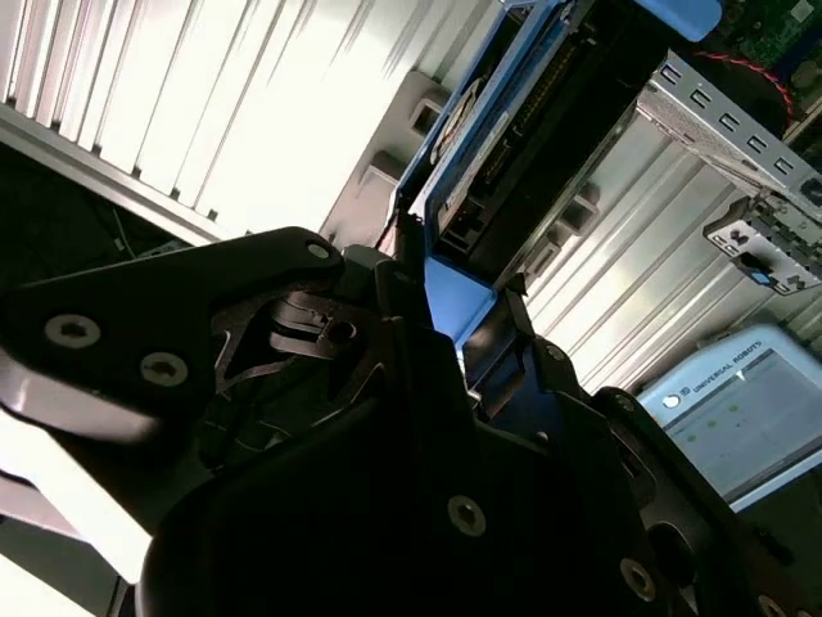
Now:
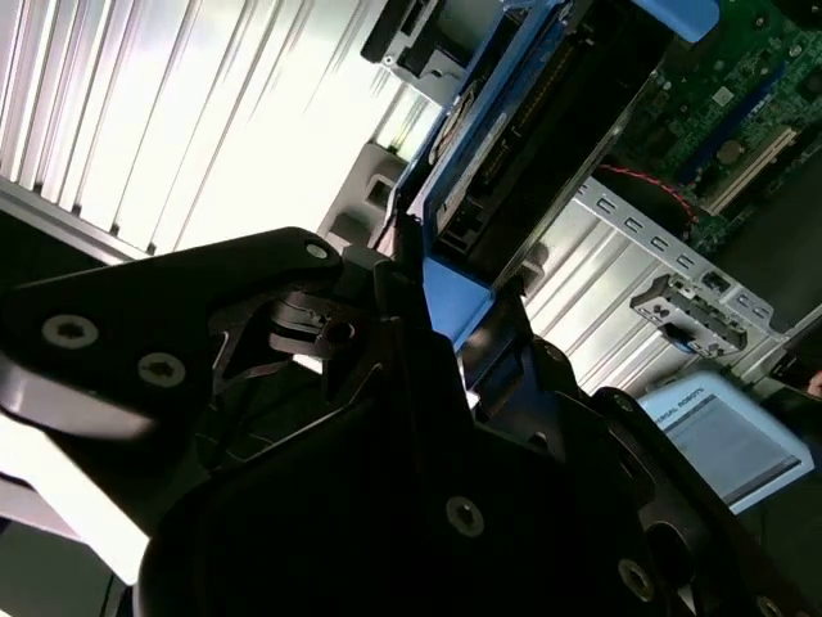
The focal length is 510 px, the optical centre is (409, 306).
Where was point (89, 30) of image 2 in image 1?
out of view
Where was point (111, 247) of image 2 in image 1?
[132, 191]
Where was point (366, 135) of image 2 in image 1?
[408, 66]
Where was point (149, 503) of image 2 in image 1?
on the gripper
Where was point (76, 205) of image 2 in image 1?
[96, 145]
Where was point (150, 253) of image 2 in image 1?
[174, 198]
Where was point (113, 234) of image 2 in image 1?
[135, 177]
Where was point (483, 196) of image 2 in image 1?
moved
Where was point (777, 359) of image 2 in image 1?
out of view
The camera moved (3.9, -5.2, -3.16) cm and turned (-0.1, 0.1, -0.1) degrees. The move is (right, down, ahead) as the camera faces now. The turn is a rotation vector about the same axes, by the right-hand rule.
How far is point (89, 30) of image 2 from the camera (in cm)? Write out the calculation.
In image 1: out of view, so can't triangulate
Estimated depth ≈ 42.4 cm
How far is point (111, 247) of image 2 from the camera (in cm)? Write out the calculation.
In image 1: (132, 191)
Lens distortion: small
With the camera's turn undone = (132, 191) rotated by (0.1, -0.1, 0.1) degrees = (131, 189)
Parallax in y = 189 - 247 = -58 px
Pixels from centre = 189 - 306 = -117 px
Depth = (focal length × move down - pixels from centre × move ahead) / parallax = (510 × (-5.2) - (-117) × (-3.16)) / (-58) = (-2652 - 369.72) / (-58) = -3021.72 / (-58) = 52.1 cm
